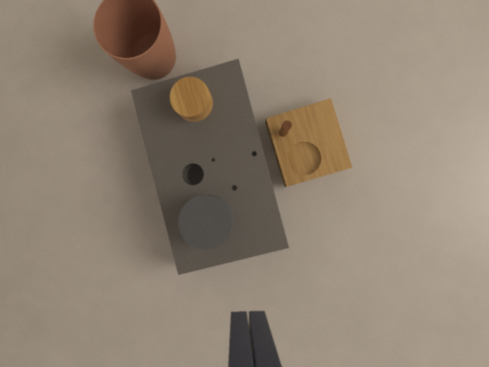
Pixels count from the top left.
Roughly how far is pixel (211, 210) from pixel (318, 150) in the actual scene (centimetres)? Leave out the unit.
14.7
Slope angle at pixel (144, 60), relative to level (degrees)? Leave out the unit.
89
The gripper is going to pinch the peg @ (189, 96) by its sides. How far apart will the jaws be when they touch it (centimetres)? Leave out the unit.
3.9
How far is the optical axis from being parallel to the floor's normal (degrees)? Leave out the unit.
2
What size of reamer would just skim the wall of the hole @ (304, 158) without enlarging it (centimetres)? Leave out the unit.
3.7
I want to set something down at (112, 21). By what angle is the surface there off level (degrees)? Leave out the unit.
88
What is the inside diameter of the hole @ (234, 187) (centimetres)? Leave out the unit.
0.6
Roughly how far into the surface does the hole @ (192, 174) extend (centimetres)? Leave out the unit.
3.3
